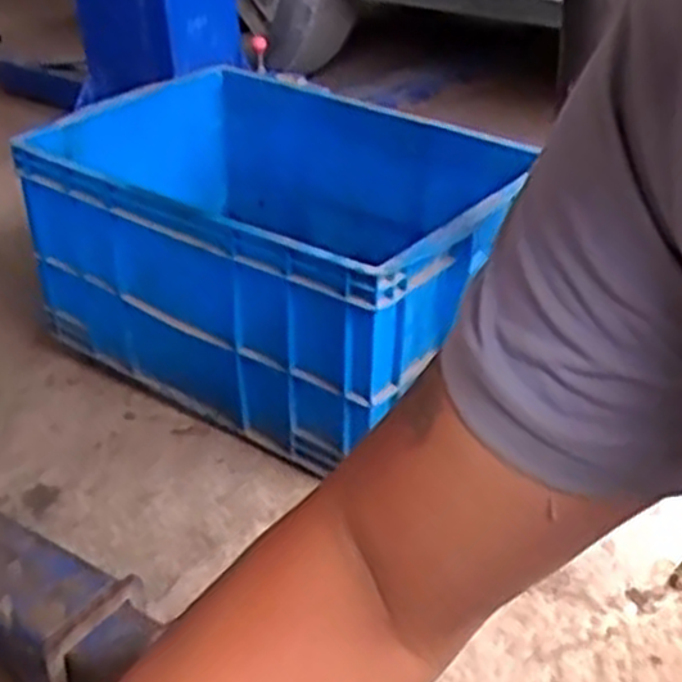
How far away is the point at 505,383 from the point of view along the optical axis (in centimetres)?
32.2

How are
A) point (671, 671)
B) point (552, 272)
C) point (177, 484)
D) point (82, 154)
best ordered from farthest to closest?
point (82, 154), point (177, 484), point (671, 671), point (552, 272)

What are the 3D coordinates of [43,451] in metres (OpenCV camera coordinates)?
(-0.362, 0.134, 1.160)

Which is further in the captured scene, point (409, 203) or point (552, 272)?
point (409, 203)

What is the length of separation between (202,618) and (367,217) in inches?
40.79

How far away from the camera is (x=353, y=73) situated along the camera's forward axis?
7.577ft

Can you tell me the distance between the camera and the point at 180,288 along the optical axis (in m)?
1.12

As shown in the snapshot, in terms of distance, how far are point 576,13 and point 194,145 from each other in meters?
0.76

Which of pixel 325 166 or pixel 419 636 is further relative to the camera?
pixel 325 166

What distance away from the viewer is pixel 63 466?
1130 mm

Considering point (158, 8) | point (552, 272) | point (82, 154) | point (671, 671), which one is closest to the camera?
point (552, 272)

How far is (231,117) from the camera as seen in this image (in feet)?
4.86

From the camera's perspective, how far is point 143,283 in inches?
45.57

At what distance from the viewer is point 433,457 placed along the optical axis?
356 millimetres

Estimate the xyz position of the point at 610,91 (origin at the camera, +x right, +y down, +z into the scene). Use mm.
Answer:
(77, -72, 278)

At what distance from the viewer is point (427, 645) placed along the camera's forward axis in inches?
15.16

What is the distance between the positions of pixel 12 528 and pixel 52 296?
389 mm

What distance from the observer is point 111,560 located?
99.9 centimetres

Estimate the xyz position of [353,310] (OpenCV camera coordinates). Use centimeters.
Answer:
(1.3, -3.2, 98.2)

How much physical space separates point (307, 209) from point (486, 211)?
0.42 metres

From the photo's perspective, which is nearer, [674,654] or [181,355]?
[674,654]

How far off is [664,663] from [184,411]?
2.081 feet

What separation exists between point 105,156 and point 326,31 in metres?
1.14
